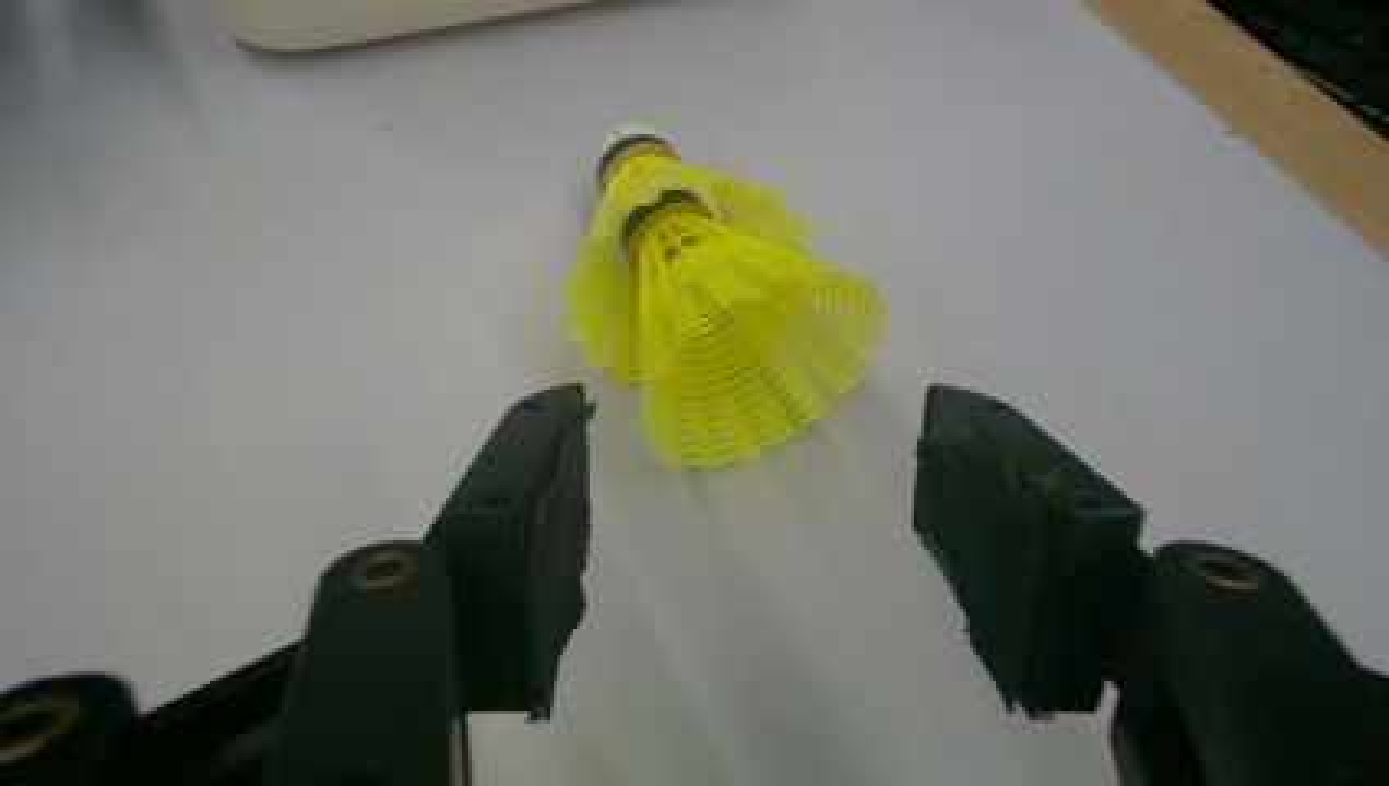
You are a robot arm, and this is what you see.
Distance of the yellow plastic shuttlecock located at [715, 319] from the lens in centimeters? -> 17.3 centimetres
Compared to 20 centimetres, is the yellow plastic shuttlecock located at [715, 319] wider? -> no
